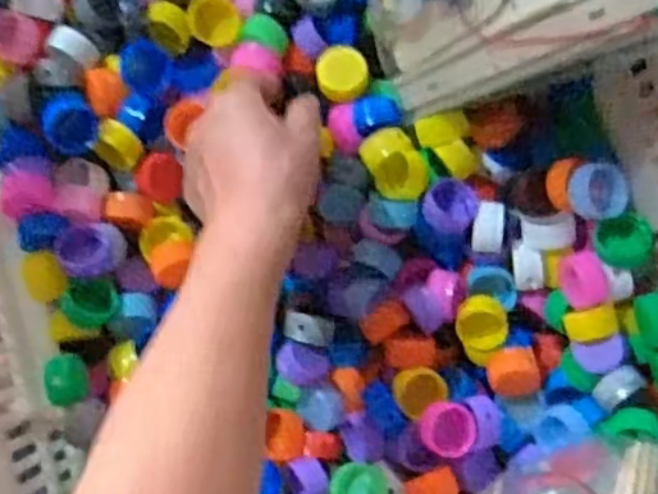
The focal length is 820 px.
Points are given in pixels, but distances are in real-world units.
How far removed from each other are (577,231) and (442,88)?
0.123m

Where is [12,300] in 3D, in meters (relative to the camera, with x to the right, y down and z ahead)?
(-0.194, 0.032, 0.501)

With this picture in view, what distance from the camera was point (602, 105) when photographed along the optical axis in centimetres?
50.1

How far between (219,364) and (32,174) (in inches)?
10.00

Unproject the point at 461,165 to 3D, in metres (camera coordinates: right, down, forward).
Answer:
(0.084, -0.051, 0.521)

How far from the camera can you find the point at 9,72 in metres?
0.551

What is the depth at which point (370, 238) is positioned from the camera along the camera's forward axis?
21.51 inches

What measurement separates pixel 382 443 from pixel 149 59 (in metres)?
0.291

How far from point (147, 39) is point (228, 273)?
9.02 inches

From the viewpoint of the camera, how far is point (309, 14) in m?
0.543

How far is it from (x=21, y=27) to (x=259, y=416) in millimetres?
332

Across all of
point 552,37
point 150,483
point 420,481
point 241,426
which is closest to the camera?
point 150,483

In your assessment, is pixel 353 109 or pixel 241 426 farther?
pixel 353 109

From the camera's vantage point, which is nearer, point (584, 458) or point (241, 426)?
point (241, 426)

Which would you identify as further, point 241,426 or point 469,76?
point 469,76

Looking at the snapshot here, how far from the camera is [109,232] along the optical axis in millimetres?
532

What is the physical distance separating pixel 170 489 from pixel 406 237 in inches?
10.98

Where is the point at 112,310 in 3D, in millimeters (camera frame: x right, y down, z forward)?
(-140, 41, 529)

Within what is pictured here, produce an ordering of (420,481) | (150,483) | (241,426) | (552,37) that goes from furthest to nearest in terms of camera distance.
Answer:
(420,481), (552,37), (241,426), (150,483)

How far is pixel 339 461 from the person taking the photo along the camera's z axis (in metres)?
0.534

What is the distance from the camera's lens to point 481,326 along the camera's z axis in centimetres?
53.1

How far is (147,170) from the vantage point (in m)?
0.545

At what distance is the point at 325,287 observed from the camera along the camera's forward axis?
1.794 ft
